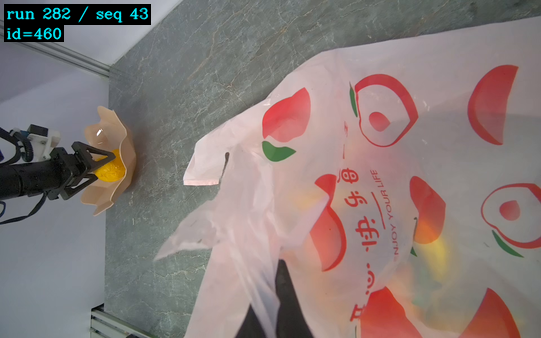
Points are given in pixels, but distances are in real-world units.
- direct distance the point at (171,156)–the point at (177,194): 8.0 centimeters
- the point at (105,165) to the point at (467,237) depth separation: 28.7 centimeters
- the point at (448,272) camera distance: 16.8 centimeters
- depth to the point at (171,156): 41.5 centimeters
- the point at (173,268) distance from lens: 38.5 centimeters
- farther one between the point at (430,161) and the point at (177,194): the point at (177,194)
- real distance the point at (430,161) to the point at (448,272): 9.4 centimeters
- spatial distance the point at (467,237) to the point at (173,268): 45.1 centimeters
